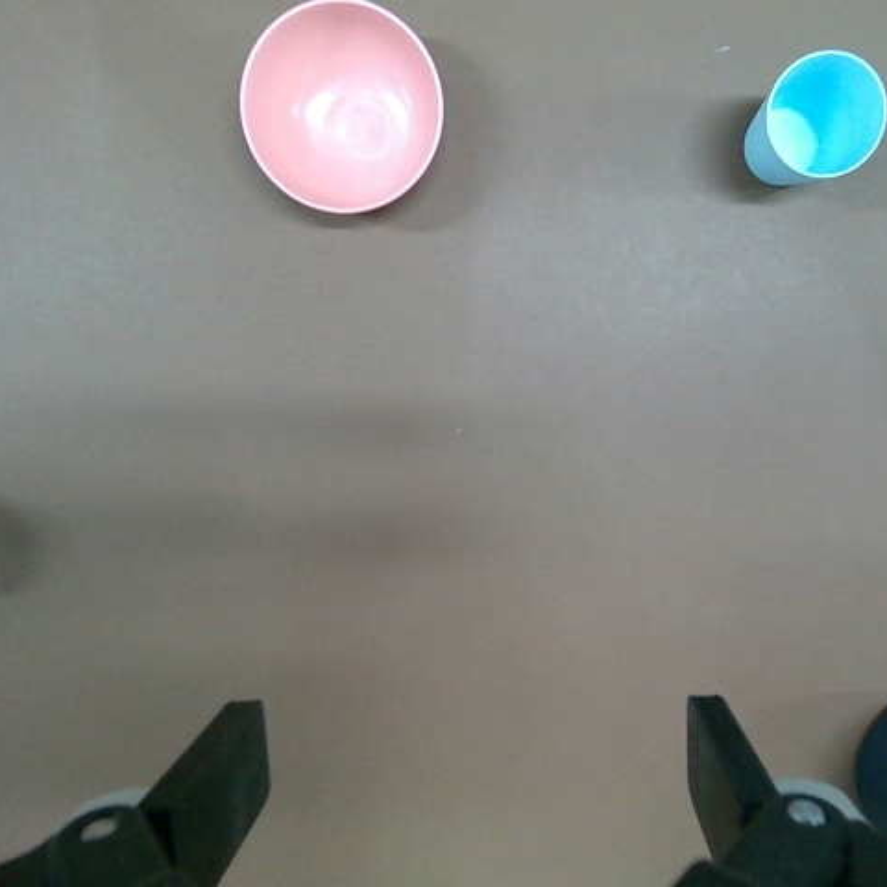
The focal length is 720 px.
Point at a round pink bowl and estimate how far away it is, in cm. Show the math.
Location: (340, 104)
Edge pixels: (241, 107), (442, 107)
Apparent span = 442 − 241 = 201 px
Real span ≈ 13.4 cm
Distance = focal length × real span ÷ apparent span = 720 × 13.4 ÷ 201 = 48.0 cm
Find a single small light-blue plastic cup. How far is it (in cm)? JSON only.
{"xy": [819, 115], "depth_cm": 50.9}
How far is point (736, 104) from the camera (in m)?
0.525
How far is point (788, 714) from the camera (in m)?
0.606
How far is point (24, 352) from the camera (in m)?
0.554
